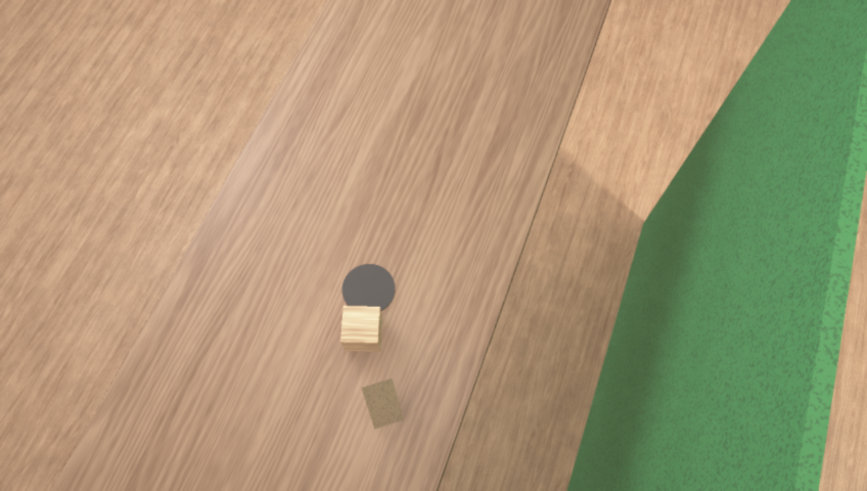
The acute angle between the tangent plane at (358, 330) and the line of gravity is 90°.
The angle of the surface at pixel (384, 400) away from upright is 34°.
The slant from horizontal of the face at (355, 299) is 0°.
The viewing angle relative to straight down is 23°.
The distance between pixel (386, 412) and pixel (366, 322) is 13.5 centimetres.
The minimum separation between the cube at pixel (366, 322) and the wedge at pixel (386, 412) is 6.1 centimetres.
